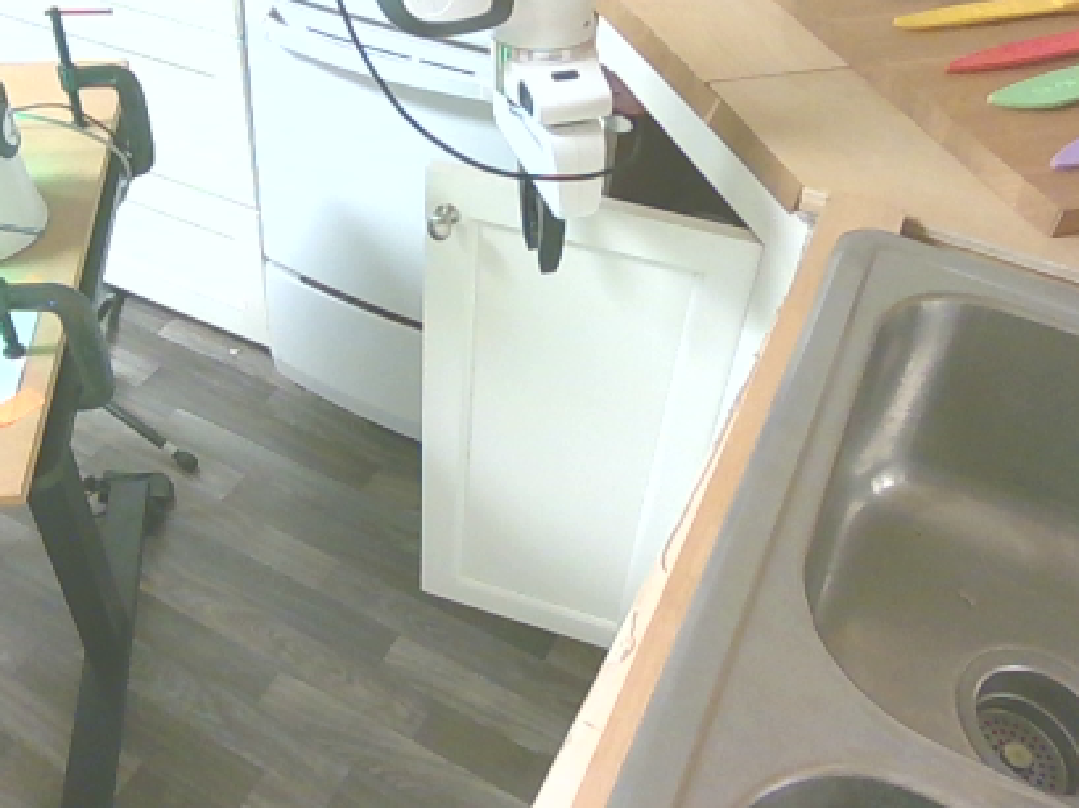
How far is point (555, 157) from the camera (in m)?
0.807
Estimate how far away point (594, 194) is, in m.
0.827
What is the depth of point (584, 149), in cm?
80.9
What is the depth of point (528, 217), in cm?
96.7
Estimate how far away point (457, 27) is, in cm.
79.3
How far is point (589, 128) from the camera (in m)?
0.811
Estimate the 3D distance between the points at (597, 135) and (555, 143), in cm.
3.5
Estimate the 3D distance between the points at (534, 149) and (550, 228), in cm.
7.9
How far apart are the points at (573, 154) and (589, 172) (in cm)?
2.1
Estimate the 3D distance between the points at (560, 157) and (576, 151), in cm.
1.3
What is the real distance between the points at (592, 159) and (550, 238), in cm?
12.6
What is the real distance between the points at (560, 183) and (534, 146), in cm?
6.8
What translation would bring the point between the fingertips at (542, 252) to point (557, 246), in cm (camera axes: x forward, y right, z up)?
-3.7, 1.1, 0.4
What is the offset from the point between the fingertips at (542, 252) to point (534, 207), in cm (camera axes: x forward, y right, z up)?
-0.5, -0.8, 4.1
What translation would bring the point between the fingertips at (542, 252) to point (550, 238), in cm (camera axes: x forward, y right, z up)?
-4.5, 0.4, 1.1
